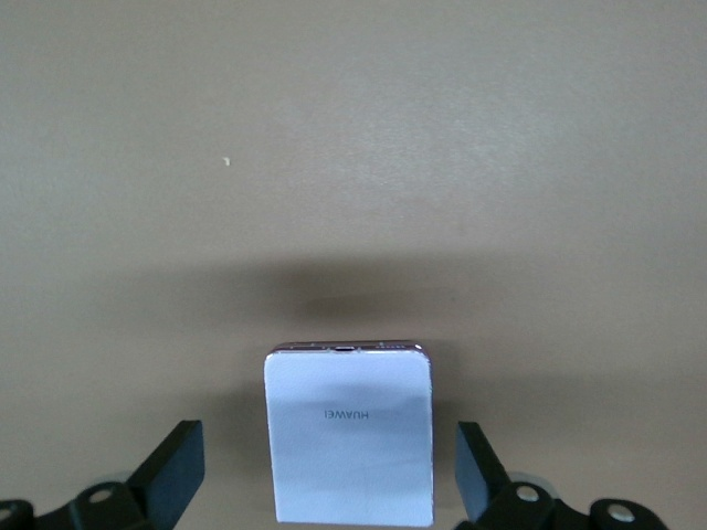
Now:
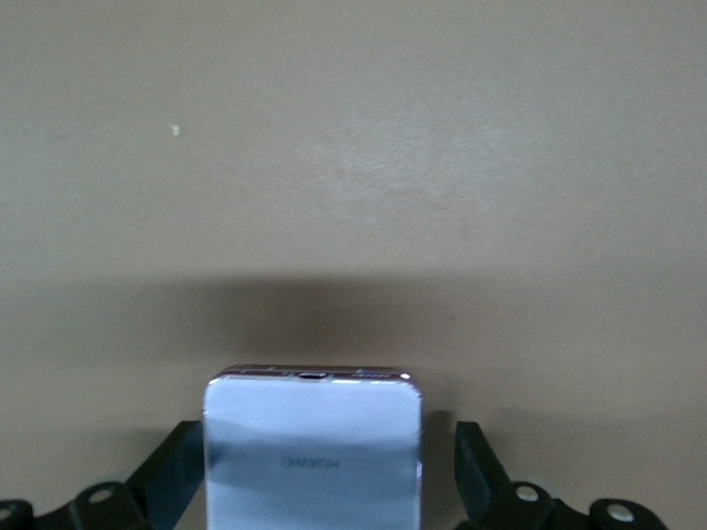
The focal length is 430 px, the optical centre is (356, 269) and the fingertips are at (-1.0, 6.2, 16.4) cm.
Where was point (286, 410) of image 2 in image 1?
[326, 376]
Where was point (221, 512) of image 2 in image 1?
[281, 453]
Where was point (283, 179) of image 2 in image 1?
[313, 195]
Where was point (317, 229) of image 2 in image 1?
[342, 233]
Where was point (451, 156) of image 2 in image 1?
[448, 168]
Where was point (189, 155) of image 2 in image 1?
[239, 180]
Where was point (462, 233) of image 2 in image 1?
[459, 231]
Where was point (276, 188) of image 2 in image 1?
[309, 202]
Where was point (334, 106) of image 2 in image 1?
[350, 134]
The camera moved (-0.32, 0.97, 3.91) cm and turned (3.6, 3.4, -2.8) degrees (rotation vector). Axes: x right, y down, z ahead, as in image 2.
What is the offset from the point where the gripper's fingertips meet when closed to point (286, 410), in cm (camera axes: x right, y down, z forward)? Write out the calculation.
In image 1: (326, 376)
Lens distortion: small
Without the rotation = (326, 376) rotated by (-3.6, -3.4, 2.8) degrees = (293, 404)
Disparity in x = 293 - 286 = 7 px, too small to triangulate
Depth: about 14.2 cm
Right of the camera = (x - centre x) * depth / focal length = (286 - 356) * 14.2 / 430 = -2.3 cm
Down from the camera = (y - centre y) * depth / focal length = (410 - 269) * 14.2 / 430 = 4.7 cm
Offset = (right, down, depth) - fingertips = (-2.3, 4.7, 14.2) - (-1.0, 6.2, 16.4) = (-1.3, -1.5, -2.2) cm
Would closing now pinch that exact spot? maybe
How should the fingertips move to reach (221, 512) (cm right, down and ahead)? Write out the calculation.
In image 1: (281, 453)
Lens distortion: small
Without the rotation = (281, 453) rotated by (-3.6, -3.4, 2.8) degrees = (242, 484)
Disparity in y = 484 - 512 = -28 px
Pixels from centre = 484 - 269 = 215 px
Depth = (focal length * move down - pixels from centre * move ahead) / disparity = (430 * 0.97 - 215 * 3.91) / (-28) = (417.1 - 840.65) / (-28) = -423.55 / (-28) = 15.1 cm
Right of the camera = (x - centre x) * depth / focal length = (221 - 356) * 15.1 / 430 = -4.7 cm
Down from the camera = (y - centre y) * depth / focal length = (512 - 269) * 15.1 / 430 = 8.5 cm
Offset = (right, down, depth) - fingertips = (-4.7, 8.5, 15.1) - (-1.0, 6.2, 16.4) = (-3.7, 2.3, -1.3) cm
Would closing now pinch that exact spot? no
